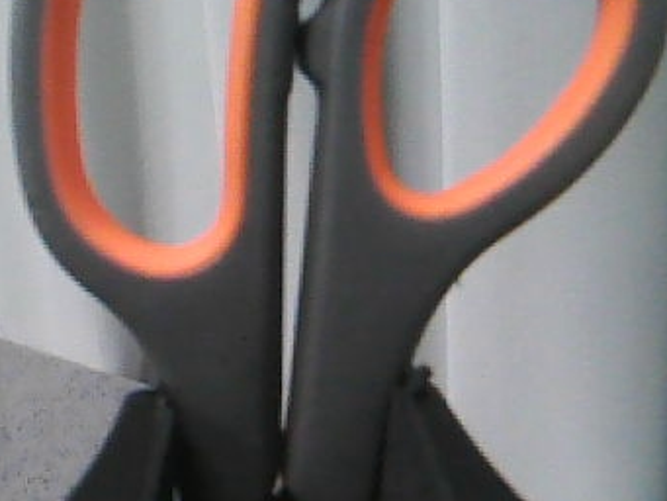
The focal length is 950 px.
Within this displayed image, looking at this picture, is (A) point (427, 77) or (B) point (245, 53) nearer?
(B) point (245, 53)

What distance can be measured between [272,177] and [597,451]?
0.349 metres

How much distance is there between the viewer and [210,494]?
0.116 meters

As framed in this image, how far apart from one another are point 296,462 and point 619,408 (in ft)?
1.061

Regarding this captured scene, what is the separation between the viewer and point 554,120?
12.1 cm

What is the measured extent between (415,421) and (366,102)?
0.119 feet

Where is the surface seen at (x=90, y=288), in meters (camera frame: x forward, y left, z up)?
(0.110, 0.028, -0.004)

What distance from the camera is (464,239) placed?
4.70 inches

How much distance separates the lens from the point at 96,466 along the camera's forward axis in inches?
3.67

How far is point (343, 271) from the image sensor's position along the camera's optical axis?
0.116 metres

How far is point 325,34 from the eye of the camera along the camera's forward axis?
109 millimetres

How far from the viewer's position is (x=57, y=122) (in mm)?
107

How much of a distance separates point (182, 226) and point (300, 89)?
0.269 meters

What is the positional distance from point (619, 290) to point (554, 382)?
0.050m

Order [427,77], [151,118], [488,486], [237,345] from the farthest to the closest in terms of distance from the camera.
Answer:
[151,118]
[427,77]
[237,345]
[488,486]

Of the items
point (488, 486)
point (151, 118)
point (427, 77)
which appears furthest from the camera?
point (151, 118)

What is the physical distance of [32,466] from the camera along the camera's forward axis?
1.538 feet

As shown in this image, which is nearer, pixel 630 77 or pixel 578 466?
pixel 630 77

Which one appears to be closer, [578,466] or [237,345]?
[237,345]

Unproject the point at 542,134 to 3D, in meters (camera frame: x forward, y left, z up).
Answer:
(0.121, -0.026, 0.015)

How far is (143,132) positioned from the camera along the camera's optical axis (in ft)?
1.764

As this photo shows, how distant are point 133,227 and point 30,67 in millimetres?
459

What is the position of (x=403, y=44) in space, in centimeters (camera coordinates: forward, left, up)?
(42.6, -3.1, 9.2)
